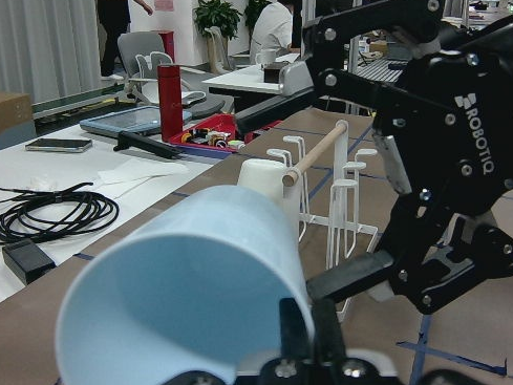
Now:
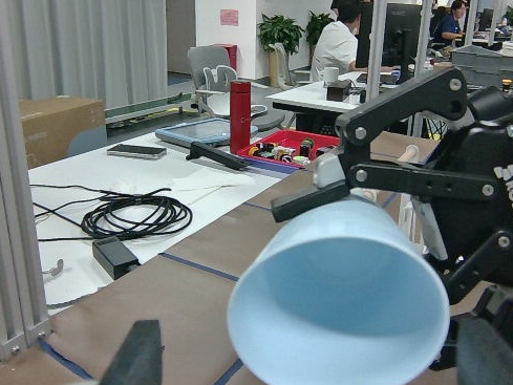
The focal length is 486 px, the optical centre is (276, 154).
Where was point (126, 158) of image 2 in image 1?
[47, 153]
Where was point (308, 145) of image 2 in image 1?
[244, 129]
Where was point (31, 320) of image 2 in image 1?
out of view
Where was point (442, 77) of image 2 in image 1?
moved
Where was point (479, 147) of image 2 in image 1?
moved
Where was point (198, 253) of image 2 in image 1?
hidden
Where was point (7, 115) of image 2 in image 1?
out of view
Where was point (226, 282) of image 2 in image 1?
hidden
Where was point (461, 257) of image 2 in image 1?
moved
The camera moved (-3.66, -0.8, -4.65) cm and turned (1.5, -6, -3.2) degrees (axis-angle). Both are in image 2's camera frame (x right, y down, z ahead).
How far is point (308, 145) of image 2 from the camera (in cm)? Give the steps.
Same point in image 1: (244, 129)
Lens distortion: small
Corrected for the turn = (244, 129) rotated by (-1.5, 6, 3.2) degrees = (296, 141)
Disparity in x = 296 - 308 = -12 px
Pixels from centre = 296 - 276 = 20 px
Depth = (focal length * move right - pixels from centre * move ahead) / disparity = (486 * (-3.66) - 20 * (-4.65)) / (-12) = (-1778.76 - (-93)) / (-12) = -1685.76 / (-12) = 140.5 cm
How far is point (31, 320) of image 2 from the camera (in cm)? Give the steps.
Same point in image 1: out of view, so can't triangulate
Depth by eye ≈ 52.8 cm
